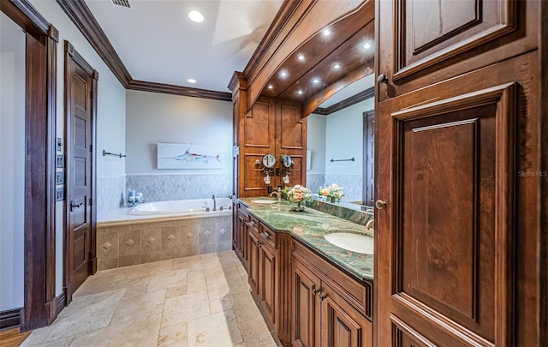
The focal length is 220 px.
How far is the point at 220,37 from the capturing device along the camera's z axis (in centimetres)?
243

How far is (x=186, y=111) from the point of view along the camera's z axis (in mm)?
4094

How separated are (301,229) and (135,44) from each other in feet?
9.62

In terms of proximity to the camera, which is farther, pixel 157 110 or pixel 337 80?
pixel 157 110

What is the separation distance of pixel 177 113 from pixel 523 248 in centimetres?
444

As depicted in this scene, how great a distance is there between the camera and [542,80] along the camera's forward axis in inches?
17.5

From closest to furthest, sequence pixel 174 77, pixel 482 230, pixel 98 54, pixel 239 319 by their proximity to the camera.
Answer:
pixel 482 230
pixel 239 319
pixel 98 54
pixel 174 77

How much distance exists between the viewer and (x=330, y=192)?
6.75ft

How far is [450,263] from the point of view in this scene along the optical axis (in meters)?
0.61

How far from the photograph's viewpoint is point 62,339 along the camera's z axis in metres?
1.64

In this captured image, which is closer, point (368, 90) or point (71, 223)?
point (368, 90)

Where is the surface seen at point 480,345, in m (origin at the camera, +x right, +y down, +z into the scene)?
(0.50, 0.41, 0.53)

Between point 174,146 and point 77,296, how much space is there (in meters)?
2.50

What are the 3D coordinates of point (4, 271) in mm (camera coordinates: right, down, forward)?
(-2098, 761, 1700)

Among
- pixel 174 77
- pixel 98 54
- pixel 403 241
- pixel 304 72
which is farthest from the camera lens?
pixel 174 77

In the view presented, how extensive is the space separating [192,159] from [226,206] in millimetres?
1119

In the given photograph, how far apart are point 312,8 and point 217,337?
2.52m

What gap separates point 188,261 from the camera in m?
3.01

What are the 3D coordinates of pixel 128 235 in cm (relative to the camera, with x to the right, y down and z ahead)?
(-191, 81, 286)

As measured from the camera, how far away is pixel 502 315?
489mm

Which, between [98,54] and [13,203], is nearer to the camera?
[13,203]

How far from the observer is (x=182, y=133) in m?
4.09

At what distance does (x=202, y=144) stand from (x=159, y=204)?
1.33 meters
